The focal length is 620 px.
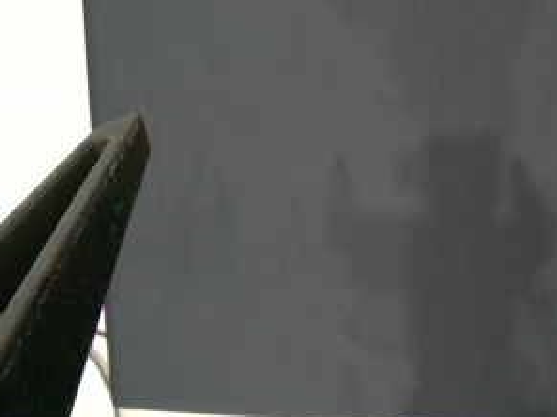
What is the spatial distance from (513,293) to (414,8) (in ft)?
0.590

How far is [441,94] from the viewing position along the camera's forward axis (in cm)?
35.8

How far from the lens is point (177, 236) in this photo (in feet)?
1.372

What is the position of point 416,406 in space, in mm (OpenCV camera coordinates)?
(87, 123, 389)

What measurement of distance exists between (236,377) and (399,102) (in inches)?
8.17

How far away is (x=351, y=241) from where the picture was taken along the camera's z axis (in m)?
0.387

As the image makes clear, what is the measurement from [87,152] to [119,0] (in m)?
0.328

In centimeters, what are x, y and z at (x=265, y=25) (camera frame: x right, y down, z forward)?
(-0.8, -11.4, 38.1)

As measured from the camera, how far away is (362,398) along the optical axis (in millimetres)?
398

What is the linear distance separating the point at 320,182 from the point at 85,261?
0.295 meters

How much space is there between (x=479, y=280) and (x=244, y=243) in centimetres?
14.8

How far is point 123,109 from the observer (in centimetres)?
41.5

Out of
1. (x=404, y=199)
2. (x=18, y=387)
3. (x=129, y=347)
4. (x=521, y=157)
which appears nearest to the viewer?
(x=18, y=387)

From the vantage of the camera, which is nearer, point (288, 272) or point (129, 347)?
point (288, 272)

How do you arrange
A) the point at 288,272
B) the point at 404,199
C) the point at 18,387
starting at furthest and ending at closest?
the point at 288,272 → the point at 404,199 → the point at 18,387

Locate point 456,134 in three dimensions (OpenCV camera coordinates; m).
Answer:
(0.106, -0.044, 0.359)

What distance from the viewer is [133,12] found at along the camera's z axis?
0.403m

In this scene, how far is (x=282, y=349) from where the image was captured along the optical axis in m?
0.409

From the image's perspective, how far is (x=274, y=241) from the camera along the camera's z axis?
40.0 cm

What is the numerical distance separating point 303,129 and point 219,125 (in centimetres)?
5.5

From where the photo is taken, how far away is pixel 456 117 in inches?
14.08

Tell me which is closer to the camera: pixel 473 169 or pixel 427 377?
pixel 473 169

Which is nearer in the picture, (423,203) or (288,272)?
(423,203)
